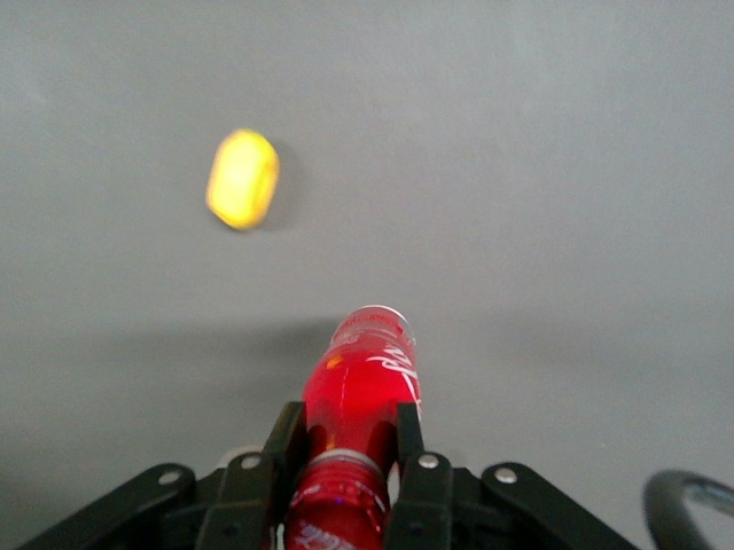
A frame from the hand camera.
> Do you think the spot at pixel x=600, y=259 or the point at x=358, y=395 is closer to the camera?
the point at x=358, y=395
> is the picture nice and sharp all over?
no, it's soft and a bit blurry, especially away from the gripper.
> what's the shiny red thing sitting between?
the two black gripper jaws
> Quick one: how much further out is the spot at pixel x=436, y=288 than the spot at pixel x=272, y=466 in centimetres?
32.9 cm
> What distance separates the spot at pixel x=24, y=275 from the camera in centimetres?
41.3 cm
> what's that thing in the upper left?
a small yellow rounded block-like object
